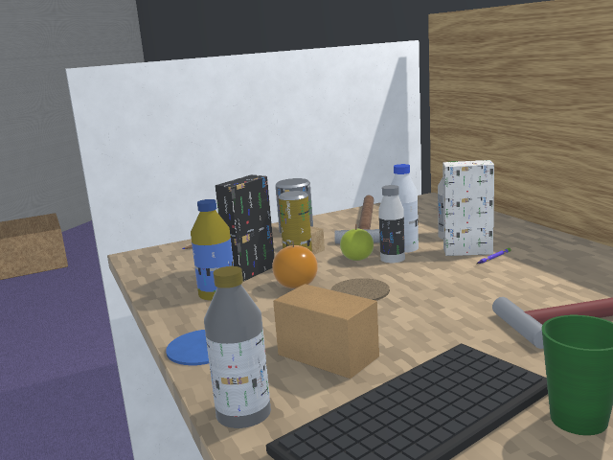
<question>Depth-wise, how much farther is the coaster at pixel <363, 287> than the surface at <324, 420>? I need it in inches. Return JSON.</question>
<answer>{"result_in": 14.3}</answer>
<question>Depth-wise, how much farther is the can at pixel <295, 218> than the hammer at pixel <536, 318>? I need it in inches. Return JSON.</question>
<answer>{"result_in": 10.6}</answer>
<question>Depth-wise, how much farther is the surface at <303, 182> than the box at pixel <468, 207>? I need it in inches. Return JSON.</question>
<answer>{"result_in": 7.8}</answer>
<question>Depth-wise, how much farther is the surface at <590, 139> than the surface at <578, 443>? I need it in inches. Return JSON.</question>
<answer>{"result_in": 20.3}</answer>
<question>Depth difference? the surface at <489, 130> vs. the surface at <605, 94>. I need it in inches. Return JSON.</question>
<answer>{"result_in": 11.2}</answer>
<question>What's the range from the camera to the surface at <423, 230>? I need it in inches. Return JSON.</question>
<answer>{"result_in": 51.4}</answer>
